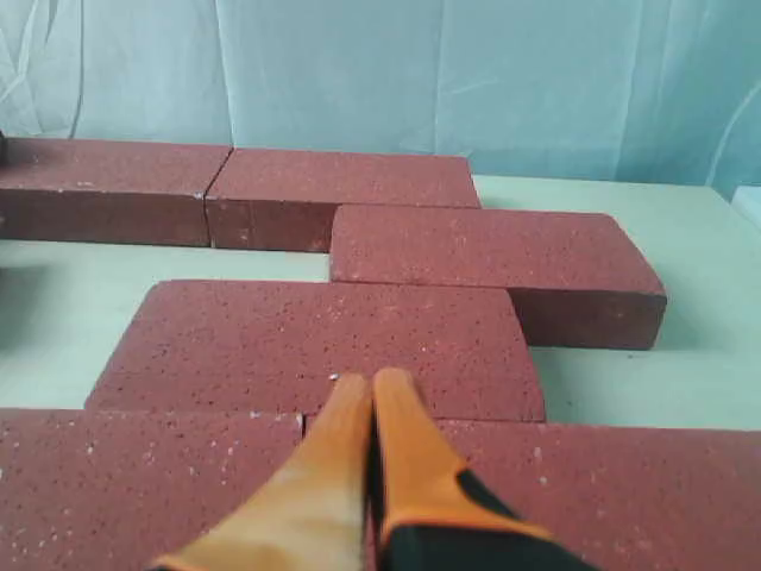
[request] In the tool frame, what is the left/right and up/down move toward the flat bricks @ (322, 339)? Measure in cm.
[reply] left by 3.1 cm; down by 9.3 cm
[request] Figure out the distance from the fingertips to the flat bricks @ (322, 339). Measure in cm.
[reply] about 23.0 cm
